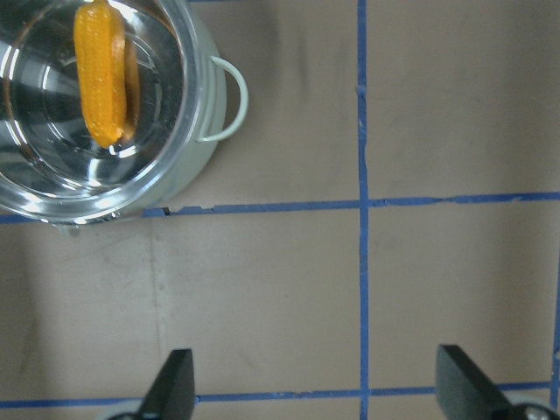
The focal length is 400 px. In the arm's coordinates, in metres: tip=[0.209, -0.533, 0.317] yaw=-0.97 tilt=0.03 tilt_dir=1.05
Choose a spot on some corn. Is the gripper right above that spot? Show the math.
Corn: pixel (102, 74)
Spot straight below the gripper: (297, 242)
Error right in the picture ≈ -0.178 m
Error up in the picture ≈ 0.172 m
Picture right, in the arm's axes = (cos(yaw), sin(yaw)) = (cos(-0.97), sin(-0.97)) = (0.565, -0.825)
Picture up, in the arm's axes = (-sin(yaw), cos(yaw)) = (0.825, 0.565)
Move = error right * picture right + error up * picture up = -0.178 * (0.565, -0.825) + 0.172 * (0.825, 0.565) = (0.041, 0.244) m
Target = tip + move = (0.209, -0.533) + (0.041, 0.244) = (0.250, -0.289) m
Length of the move = sqrt(0.041^2 + 0.244^2) = 0.247 m
Lined up (within 0.02 m)? 0.247 >= 0.02, so no
